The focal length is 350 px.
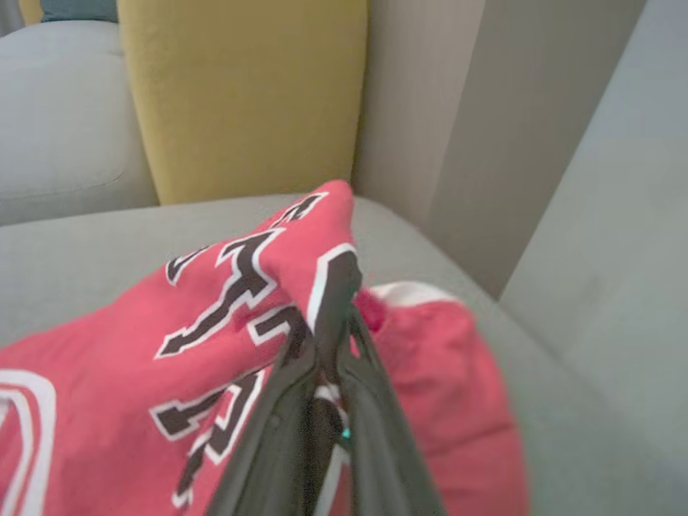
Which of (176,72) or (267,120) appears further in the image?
(267,120)

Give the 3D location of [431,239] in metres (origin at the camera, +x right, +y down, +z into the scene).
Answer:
(0.118, -0.024, 0.493)

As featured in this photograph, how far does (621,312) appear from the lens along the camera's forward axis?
18.93 inches

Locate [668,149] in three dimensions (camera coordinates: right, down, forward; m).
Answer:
(0.370, -0.124, 0.419)

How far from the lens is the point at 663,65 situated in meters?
0.415

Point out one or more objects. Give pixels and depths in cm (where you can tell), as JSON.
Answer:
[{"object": "garment", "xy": [153, 358]}, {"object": "yellow cushion", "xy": [244, 93], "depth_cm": 44.4}]

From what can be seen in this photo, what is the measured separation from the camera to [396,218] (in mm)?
468

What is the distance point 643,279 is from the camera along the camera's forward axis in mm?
453

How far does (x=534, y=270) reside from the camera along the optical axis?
1.975ft

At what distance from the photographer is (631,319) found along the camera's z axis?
470 mm

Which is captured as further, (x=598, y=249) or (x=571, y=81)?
(x=598, y=249)

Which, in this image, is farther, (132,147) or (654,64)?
(132,147)

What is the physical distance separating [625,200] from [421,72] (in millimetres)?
304

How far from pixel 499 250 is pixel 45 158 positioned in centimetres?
71.3

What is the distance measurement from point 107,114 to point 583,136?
84.9 centimetres

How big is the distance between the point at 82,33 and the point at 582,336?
2.137 meters

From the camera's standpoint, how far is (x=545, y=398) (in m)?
0.239

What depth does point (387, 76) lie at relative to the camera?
19.26 inches
